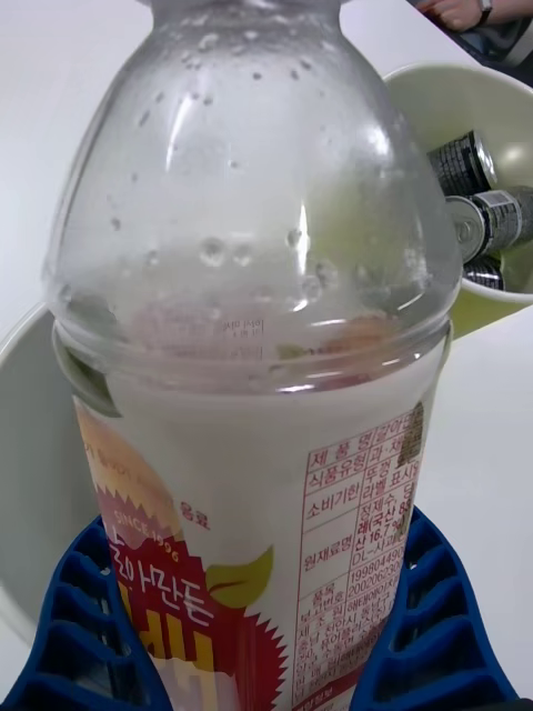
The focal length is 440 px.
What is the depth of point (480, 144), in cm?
36.6
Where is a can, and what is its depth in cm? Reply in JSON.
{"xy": [466, 163], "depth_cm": 36.4}
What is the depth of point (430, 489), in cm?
45.2
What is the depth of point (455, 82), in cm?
34.6
